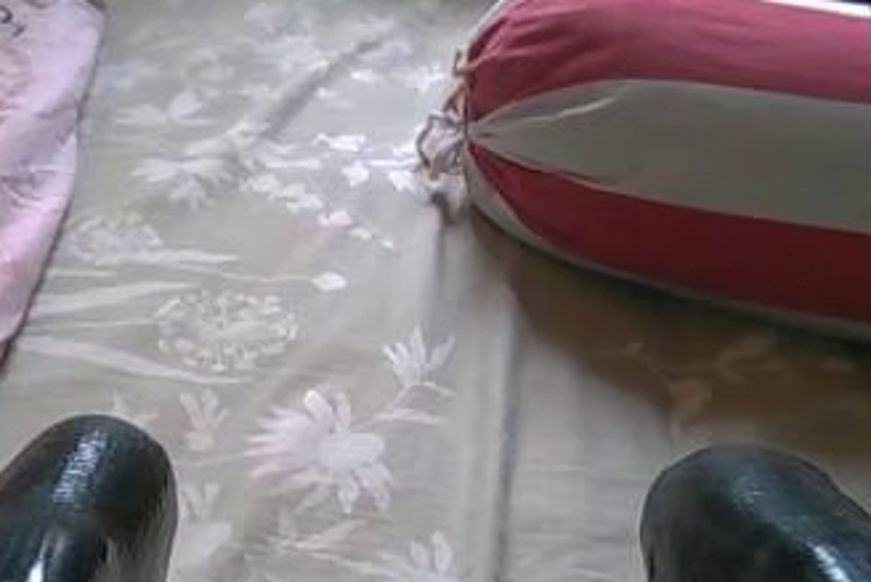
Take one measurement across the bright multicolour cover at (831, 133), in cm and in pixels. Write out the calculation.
Physical size ≈ 19.8 cm
Edges: (800, 313), (855, 4)
Apparent size = √((855 − 800)² + (313 − 4)²) = 314 px
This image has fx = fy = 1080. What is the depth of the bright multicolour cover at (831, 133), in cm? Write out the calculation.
Depth = focal length × physical size ÷ apparent size = 1080 × 19.8 ÷ 314 = 68.1 cm
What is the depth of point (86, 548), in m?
0.076
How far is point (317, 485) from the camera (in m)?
0.577
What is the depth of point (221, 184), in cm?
79.2
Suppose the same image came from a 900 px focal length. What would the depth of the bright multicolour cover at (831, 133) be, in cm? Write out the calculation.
Depth = focal length × physical size ÷ apparent size = 900 × 19.8 ÷ 314 = 56.8 cm
